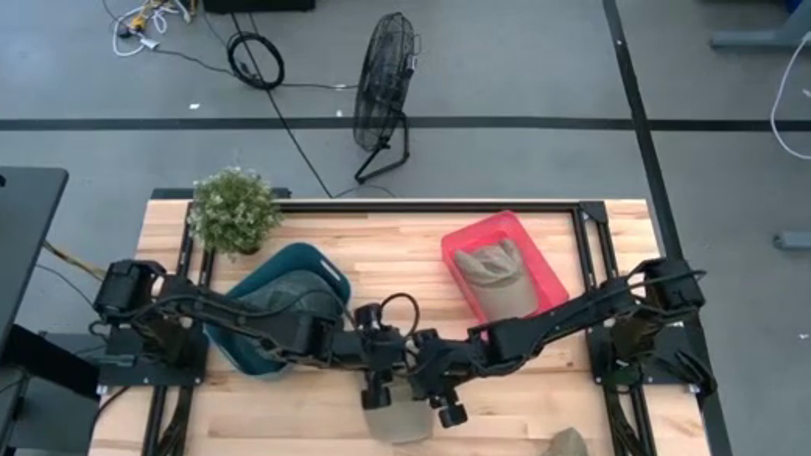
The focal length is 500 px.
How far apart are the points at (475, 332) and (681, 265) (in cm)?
31.3
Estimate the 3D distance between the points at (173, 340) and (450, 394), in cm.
51.3
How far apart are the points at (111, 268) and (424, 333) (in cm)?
51.9
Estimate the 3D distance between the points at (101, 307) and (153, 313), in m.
0.073
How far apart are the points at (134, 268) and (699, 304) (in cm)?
77.7
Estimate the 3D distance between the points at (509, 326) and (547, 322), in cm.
6.0
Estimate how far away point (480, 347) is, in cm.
79.5
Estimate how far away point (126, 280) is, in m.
0.677
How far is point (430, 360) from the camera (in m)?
0.793
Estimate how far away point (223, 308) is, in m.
0.688
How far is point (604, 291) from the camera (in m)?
0.687
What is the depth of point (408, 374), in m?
0.865
